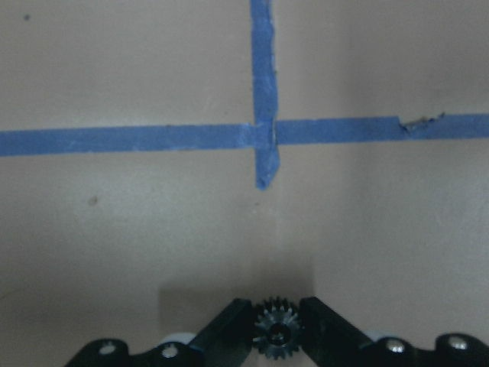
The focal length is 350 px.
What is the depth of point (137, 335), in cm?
14.9
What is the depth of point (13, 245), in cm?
14.4
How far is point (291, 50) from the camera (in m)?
0.142
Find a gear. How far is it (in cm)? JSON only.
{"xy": [277, 325], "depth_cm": 12.6}
